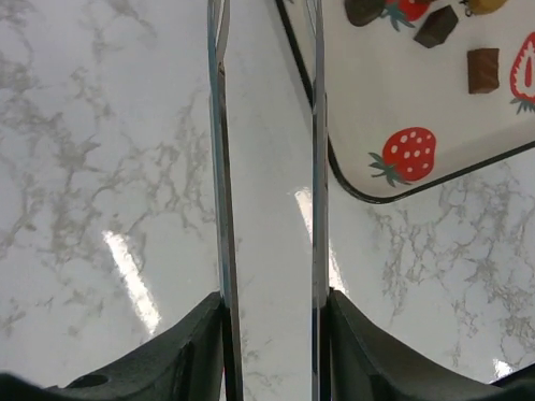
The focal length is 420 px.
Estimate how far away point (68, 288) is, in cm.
33.5
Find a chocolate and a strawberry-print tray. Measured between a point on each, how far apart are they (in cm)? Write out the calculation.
Chocolate: at (483, 59), depth ≈ 34.7 cm
Strawberry-print tray: at (407, 128), depth ≈ 35.9 cm
Offset across the image ≈ 8.1 cm
Depth offset = 35.9 − 34.7 = 1.2 cm
Straight-line distance = √(offset across the image² + depth offset²) = √(8.1² + 1.2²) = 8.2 cm
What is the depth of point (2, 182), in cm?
31.6
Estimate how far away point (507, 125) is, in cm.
37.4
